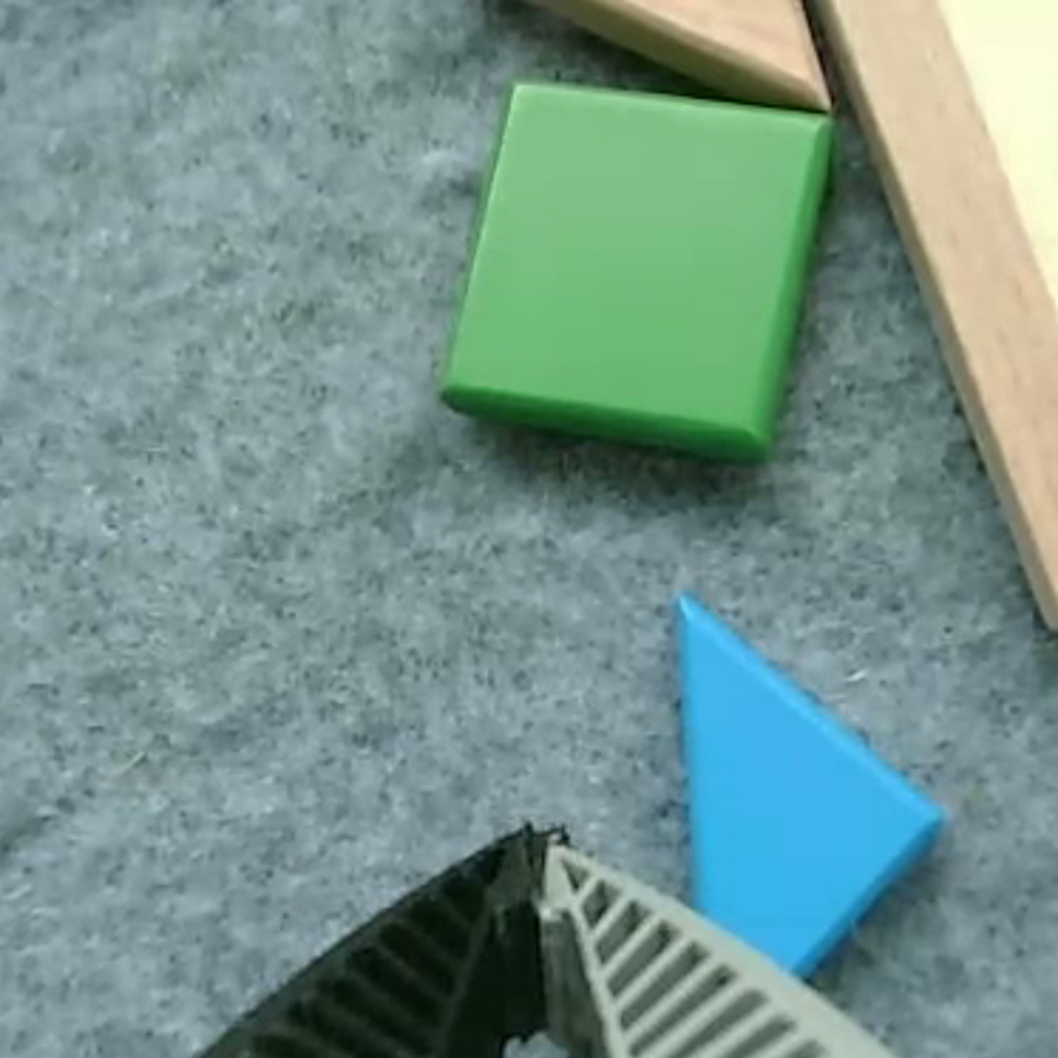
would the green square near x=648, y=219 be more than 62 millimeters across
no

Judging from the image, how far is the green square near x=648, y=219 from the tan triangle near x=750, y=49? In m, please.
0.02 meters

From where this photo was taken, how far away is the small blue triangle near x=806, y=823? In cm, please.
13 centimeters

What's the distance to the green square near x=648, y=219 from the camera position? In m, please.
0.13 meters

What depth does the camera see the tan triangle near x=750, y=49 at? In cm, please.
13 centimeters

